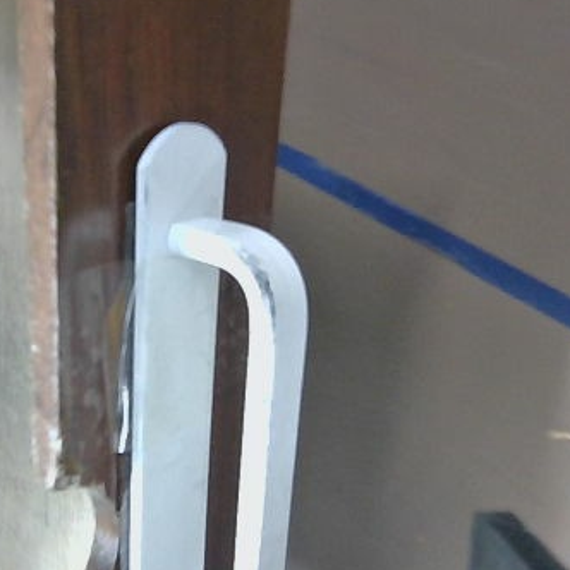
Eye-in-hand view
Query: What two moves in the plane normal to the approach direction would put the TCP in line with the long white bar handle near (184, 241)? (Unit: inches) No need to be exact. Format: JSON Use signs: + is left and down.
Result: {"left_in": 0, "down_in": -2}
Query: What's the approach-axis offset to the long white bar handle near (184, 241) from the fingertips? (Unit: inches) No need to be exact. Format: JSON
Result: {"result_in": 1}
